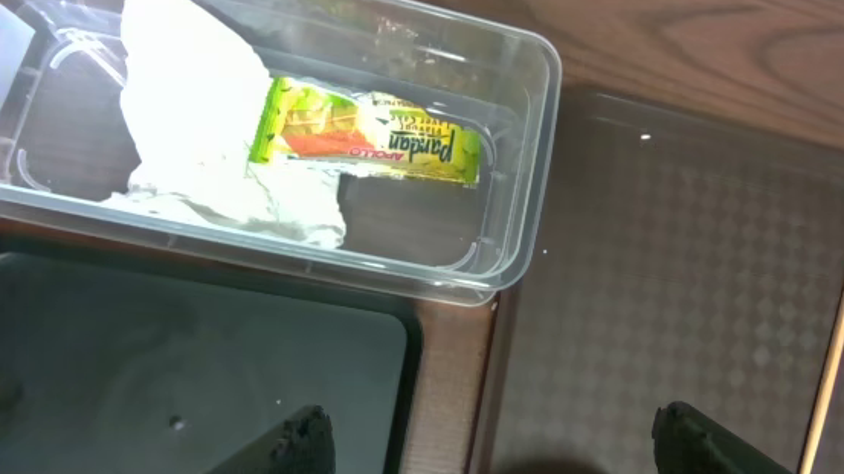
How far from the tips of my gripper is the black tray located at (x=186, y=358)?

My estimate: 275 mm.

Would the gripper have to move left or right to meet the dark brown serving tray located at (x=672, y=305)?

Right.

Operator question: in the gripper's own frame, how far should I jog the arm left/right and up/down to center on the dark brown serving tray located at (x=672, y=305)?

Go 127 mm to the right and 112 mm down.

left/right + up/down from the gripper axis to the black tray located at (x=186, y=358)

The in-plane displacement from the gripper axis to the black tray located at (x=186, y=358) amounts to 184 mm to the left and 115 mm down.

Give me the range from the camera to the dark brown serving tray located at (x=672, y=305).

347 mm.

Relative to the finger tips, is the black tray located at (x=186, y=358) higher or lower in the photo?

In the photo, the black tray located at (x=186, y=358) appears higher than the finger tips.

